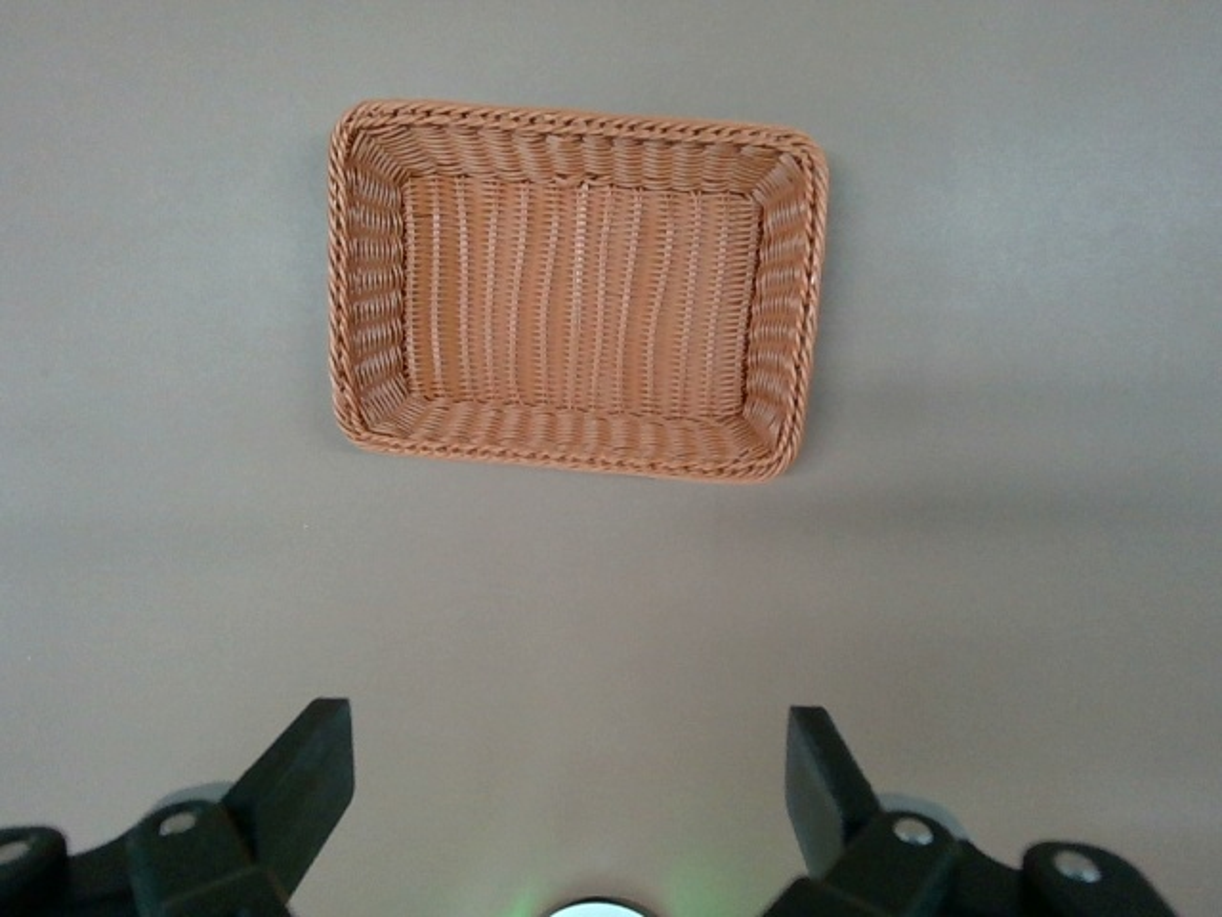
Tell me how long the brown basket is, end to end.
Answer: 34.3 centimeters.
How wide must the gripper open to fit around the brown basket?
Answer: 24.3 centimeters.
